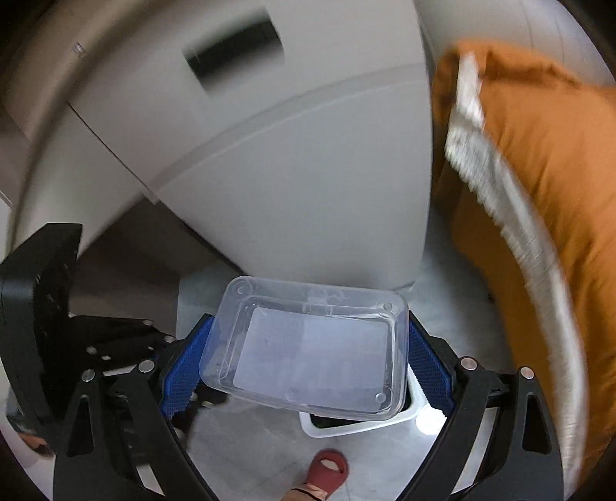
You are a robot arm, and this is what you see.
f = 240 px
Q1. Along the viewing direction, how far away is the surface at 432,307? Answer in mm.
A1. It's 612 mm away.

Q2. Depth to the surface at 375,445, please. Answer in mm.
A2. Estimated at 472 mm.

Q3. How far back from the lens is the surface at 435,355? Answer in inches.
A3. Its depth is about 3.0 in.

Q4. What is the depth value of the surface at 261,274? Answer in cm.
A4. I'd estimate 41.7 cm.

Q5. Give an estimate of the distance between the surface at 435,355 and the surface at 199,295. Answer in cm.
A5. I get 105.2 cm.

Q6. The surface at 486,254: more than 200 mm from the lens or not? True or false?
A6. True.

